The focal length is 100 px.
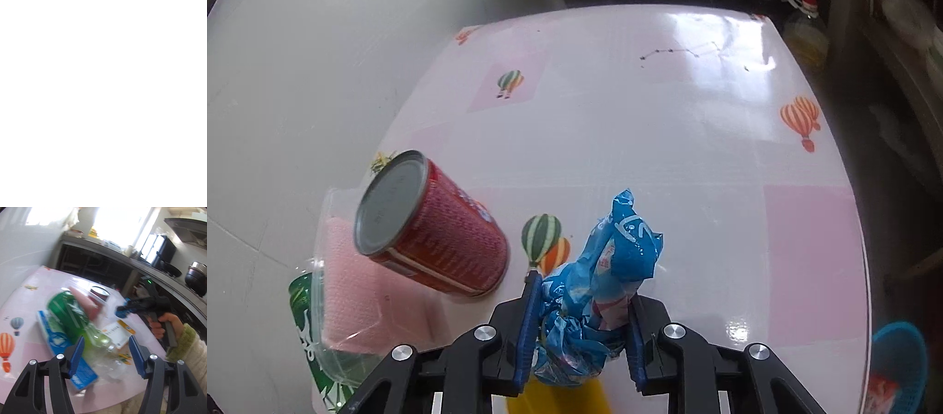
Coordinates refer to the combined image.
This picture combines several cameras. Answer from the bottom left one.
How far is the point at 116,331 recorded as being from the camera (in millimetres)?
279

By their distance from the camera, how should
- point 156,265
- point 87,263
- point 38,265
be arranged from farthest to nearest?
point 87,263
point 156,265
point 38,265

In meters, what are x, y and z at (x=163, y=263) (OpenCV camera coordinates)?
(0.665, -0.525, 0.851)

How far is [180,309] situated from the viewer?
2.774 ft

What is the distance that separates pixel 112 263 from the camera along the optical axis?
4.737 feet

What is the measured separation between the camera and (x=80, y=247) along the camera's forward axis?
985 millimetres

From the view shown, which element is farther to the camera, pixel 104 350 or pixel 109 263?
pixel 109 263

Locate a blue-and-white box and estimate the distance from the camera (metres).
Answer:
(61, 342), 0.178 metres

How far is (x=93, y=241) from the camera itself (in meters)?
1.374

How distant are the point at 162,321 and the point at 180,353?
0.113m

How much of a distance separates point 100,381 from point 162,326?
21.4 centimetres

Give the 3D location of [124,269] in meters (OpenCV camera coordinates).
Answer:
(0.354, -0.697, 1.530)

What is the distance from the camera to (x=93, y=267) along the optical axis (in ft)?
4.772

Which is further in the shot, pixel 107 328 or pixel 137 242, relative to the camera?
pixel 137 242

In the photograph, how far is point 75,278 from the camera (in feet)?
1.940

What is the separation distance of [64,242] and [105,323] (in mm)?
1121

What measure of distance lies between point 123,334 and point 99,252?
3.752ft

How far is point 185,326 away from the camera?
0.198 meters
